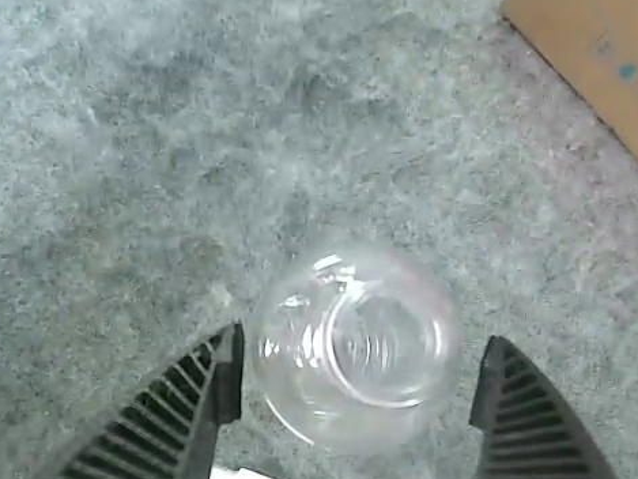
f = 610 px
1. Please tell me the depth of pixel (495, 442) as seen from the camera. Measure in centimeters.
9.9 cm
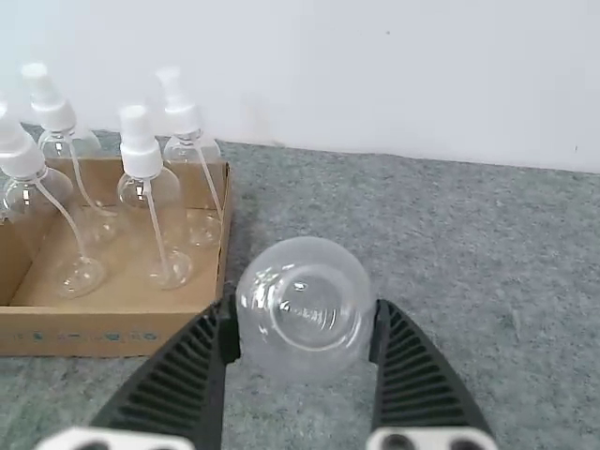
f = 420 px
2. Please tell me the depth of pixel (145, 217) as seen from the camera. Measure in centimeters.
29.2 cm
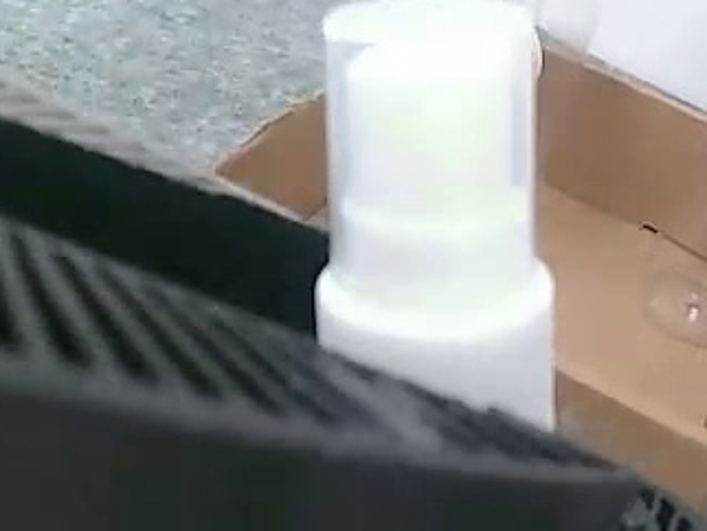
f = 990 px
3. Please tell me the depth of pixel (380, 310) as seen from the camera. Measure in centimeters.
9.1 cm
